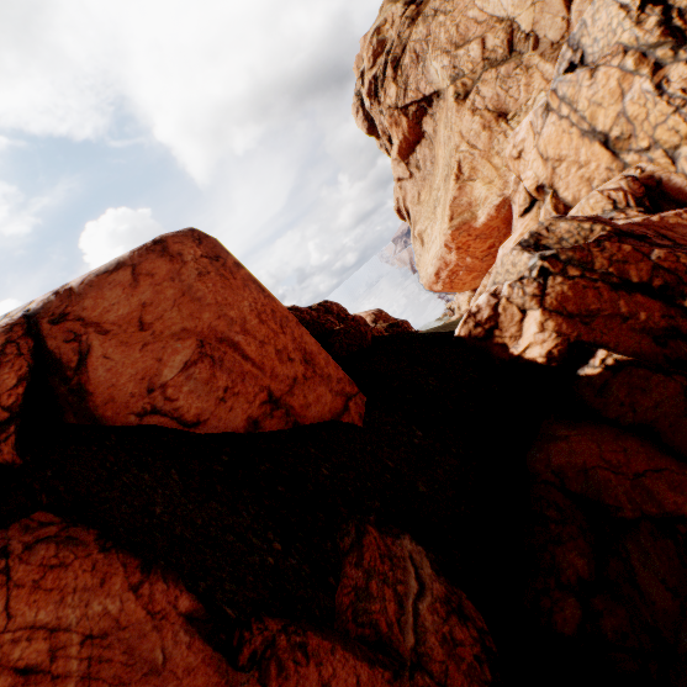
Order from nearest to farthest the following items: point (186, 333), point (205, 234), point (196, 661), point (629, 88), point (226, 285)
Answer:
1. point (196, 661)
2. point (186, 333)
3. point (226, 285)
4. point (205, 234)
5. point (629, 88)

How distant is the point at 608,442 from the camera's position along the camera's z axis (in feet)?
22.5

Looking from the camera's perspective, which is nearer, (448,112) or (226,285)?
(226,285)

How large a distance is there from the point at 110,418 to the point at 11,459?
4.08ft

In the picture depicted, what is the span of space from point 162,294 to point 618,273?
9.63 m

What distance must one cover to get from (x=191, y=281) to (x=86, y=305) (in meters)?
1.70

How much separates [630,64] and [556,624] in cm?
1814

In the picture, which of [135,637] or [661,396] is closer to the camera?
[135,637]

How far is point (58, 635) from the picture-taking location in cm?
446

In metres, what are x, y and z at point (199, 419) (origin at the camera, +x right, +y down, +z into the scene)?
(-2.30, 1.20, 6.43)

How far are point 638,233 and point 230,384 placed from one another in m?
10.3

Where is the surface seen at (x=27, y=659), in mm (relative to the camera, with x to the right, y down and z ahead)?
(-3287, 3278, 4329)

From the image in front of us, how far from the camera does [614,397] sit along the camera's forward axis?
24.3 feet

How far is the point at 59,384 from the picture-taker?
6.38 meters

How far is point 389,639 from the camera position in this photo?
4874mm

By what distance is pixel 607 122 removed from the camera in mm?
14900

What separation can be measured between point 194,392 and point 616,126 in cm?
1786

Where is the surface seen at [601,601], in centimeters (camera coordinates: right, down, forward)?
(351, 349, 539)

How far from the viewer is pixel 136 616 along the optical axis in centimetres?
467

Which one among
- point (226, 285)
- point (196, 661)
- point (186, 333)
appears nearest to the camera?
point (196, 661)

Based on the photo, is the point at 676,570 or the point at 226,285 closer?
the point at 676,570

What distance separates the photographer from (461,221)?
2752 cm

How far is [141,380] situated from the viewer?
643 cm
